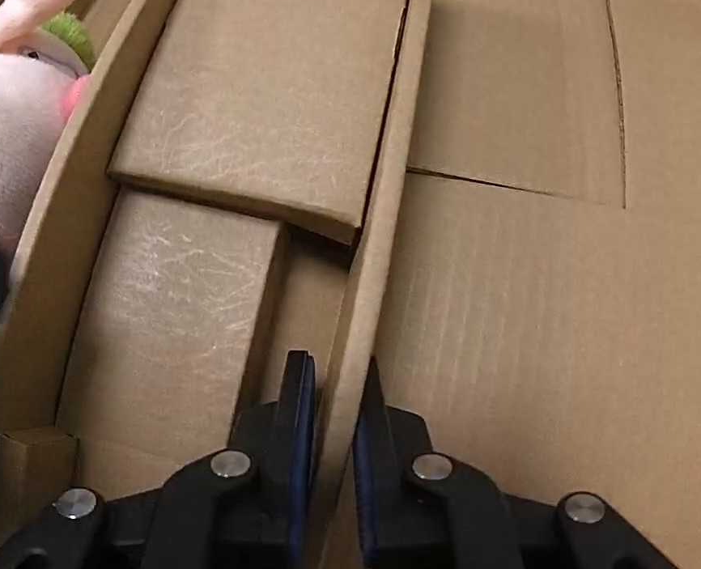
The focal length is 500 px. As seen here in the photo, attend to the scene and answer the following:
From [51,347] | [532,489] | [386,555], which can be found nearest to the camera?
[386,555]

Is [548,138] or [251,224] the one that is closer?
[251,224]

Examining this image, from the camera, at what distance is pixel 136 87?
0.131 meters

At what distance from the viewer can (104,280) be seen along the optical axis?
13.0cm

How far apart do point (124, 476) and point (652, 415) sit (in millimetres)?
175

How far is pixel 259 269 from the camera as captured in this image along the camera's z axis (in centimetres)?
12.8

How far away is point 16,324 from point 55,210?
0.031 m

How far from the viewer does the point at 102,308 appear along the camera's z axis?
12.8cm

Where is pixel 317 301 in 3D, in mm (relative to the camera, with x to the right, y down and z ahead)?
(-10, 5, 145)

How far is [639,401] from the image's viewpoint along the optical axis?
0.156m

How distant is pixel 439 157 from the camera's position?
0.185 m

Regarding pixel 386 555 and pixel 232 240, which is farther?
pixel 232 240

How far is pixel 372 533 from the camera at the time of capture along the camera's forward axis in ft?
0.227

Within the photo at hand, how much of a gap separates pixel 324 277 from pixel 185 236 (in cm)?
4.2

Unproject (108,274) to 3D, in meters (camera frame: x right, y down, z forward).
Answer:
(-0.069, -0.002, 0.130)

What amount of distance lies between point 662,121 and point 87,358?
0.247m

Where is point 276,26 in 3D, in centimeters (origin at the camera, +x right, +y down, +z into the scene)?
(-2.2, -7.7, 13.3)

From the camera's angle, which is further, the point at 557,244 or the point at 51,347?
the point at 557,244

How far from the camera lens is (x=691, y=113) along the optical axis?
189 mm

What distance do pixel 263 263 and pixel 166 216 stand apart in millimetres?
32

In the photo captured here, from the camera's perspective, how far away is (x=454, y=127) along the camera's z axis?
0.189 m

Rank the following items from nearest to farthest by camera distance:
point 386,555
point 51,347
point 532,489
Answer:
point 386,555, point 51,347, point 532,489

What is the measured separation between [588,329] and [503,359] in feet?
0.113
